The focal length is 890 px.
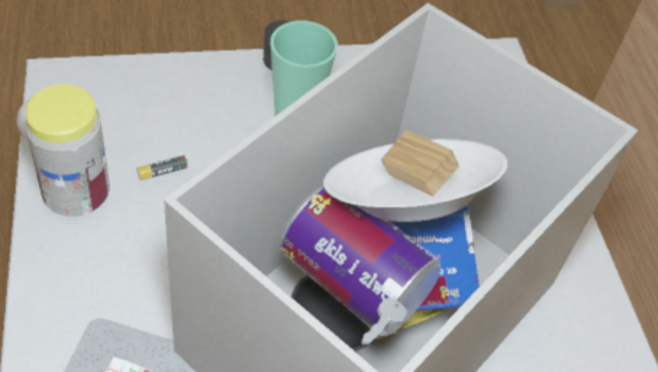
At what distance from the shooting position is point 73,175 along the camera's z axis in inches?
31.52

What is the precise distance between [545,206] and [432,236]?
116mm

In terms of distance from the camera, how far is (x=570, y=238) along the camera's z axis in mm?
757

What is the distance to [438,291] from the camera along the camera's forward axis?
74.9 centimetres

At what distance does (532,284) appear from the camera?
0.744m

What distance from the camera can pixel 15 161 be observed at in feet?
5.843

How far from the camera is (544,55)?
6.990 ft

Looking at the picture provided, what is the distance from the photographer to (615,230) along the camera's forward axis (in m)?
1.188

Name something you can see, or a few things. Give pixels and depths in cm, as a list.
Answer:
- cup [302,51]: 92.6 cm
- jar [67,149]: 77.2 cm
- key [386,316]: 64.9 cm
- battery [163,167]: 88.7 cm

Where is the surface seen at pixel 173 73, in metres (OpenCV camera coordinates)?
(-0.174, -0.126, 0.986)

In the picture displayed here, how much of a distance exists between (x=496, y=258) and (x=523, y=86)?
203mm

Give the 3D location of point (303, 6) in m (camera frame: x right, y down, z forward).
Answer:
(-0.062, -0.438, 2.158)

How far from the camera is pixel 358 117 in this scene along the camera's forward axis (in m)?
0.778

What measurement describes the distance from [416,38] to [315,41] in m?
0.168
